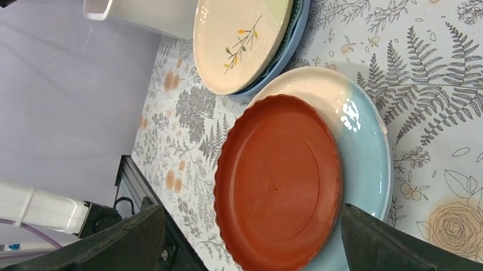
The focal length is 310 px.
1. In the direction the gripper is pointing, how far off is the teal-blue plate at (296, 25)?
25.9 cm
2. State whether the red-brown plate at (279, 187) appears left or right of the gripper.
right
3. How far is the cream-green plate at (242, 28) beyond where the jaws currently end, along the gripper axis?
31.3 cm
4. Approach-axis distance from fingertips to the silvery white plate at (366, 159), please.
8.0 cm
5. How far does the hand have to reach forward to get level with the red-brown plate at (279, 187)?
10.4 cm
